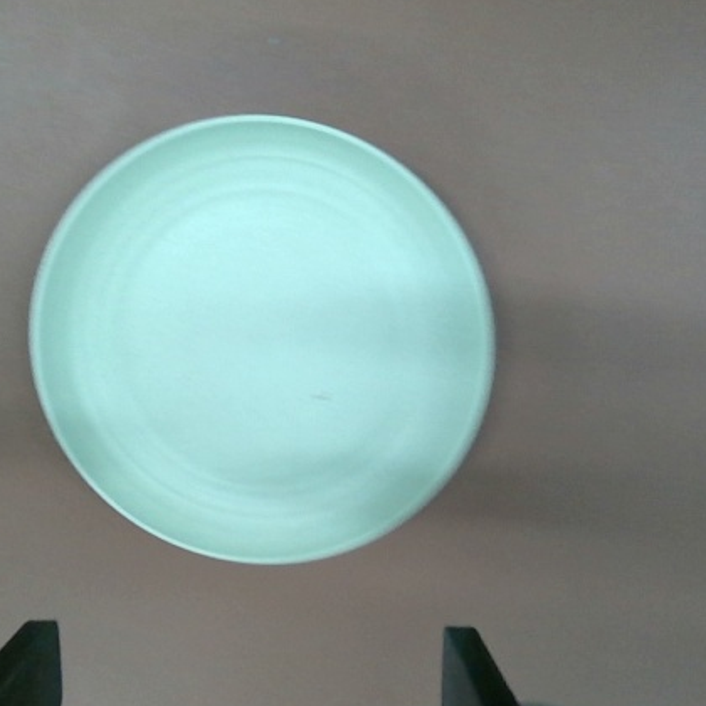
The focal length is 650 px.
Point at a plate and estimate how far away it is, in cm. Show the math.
Location: (264, 323)
Endpoints: (31, 339), (491, 339)
Size in pixels = 491 − 31 = 460 px
True size ≈ 22.7 cm
Distance = focal length × true size / size in pixels = 650 × 22.7 / 460 = 32.1 cm
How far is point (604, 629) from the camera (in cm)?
37.7
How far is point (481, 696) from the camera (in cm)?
11.6
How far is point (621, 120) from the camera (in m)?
0.302
